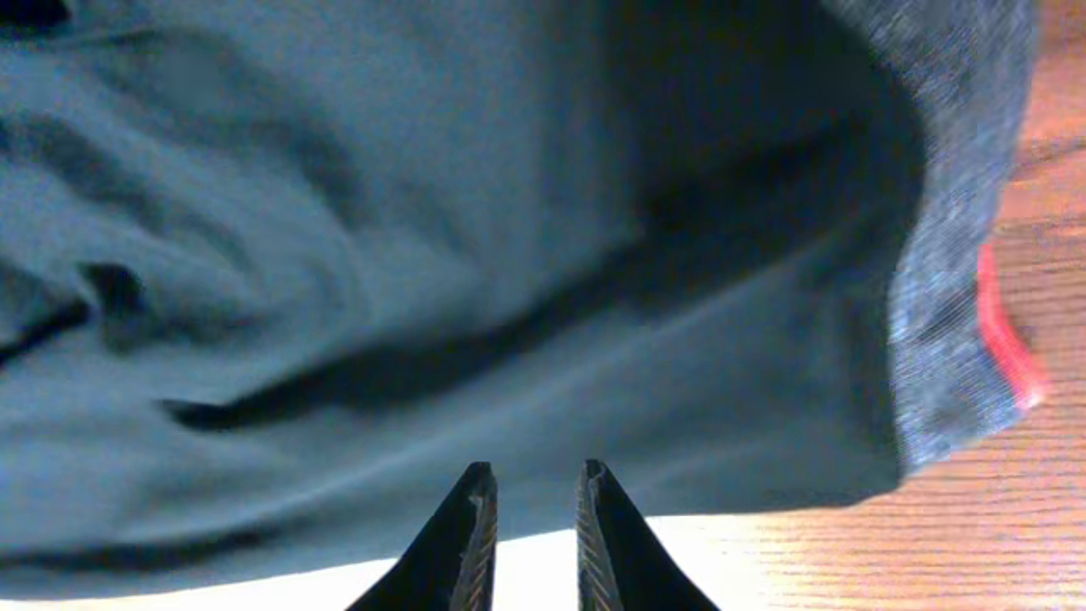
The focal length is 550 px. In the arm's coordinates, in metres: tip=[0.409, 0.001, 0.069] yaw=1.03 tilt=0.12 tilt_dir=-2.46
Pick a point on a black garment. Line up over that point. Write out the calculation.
Black garment: pixel (419, 238)
Going straight down, the gripper lands at: (568, 321)
Error right in the image ≈ -0.045 m
Error up in the image ≈ 0.024 m
Image right, in the arm's axes = (cos(yaw), sin(yaw)) = (cos(1.03), sin(1.03)) = (0.515, 0.857)
Image up, in the arm's axes = (-sin(yaw), cos(yaw)) = (-0.857, 0.515)
Move = error right × image right + error up × image up = -0.045 × (0.515, 0.857) + 0.024 × (-0.857, 0.515) = (-0.044, -0.026) m
Goal = tip + move = (0.409, 0.001) + (-0.044, -0.026) = (0.365, -0.025) m
Distance to move = √((-0.044)² + (-0.026)²) = 0.051 m
Lined up before the move (within 0.02 m)? 0.051 ≥ 0.02, so no
